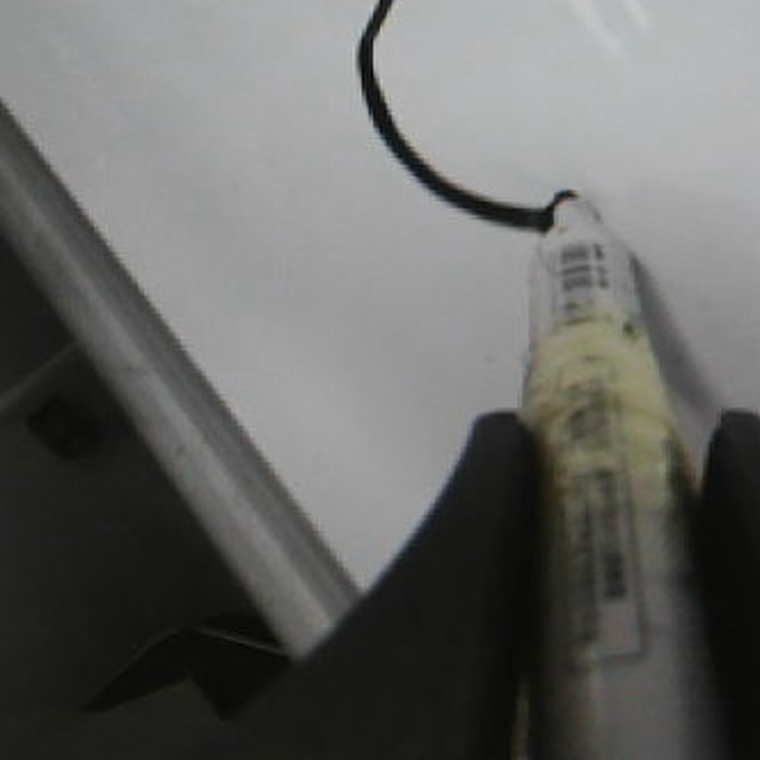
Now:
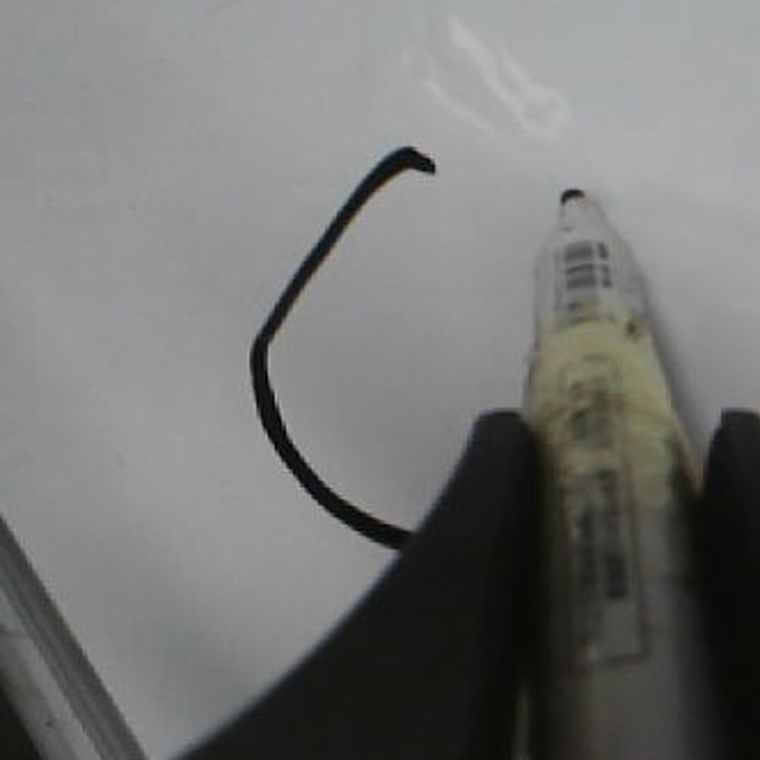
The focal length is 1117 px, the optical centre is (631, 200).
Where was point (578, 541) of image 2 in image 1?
on the gripper
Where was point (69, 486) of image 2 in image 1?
[135, 217]
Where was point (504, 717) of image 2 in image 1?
on the gripper
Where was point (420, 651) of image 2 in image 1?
on the gripper
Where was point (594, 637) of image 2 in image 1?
on the gripper
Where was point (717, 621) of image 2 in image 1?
on the gripper
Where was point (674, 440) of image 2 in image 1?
on the gripper
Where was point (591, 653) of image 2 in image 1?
on the gripper
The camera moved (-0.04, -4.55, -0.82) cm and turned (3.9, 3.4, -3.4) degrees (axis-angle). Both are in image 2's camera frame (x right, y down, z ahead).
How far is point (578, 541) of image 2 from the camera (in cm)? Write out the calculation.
Match in image 1: it moves with the camera, so can't triangulate
Depth by eye ≈ 9.4 cm
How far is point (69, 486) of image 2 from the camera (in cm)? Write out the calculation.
Match in image 1: (135, 217)
Lens distortion: small
Corrected for the turn = (135, 217) rotated by (-3.9, -3.4, 3.4) degrees = (50, 262)
Parallax in y = 262 - 486 = -224 px
Pixels from centre = 262 - 200 = 62 px
Depth = (focal length * move down - pixels from centre * move ahead) / parallax = (1117 * (-4.55) - 62 * (-0.82)) / (-224) = (-5082.35 - (-50.84)) / (-224) = -5031.51 / (-224) = 22.5 cm
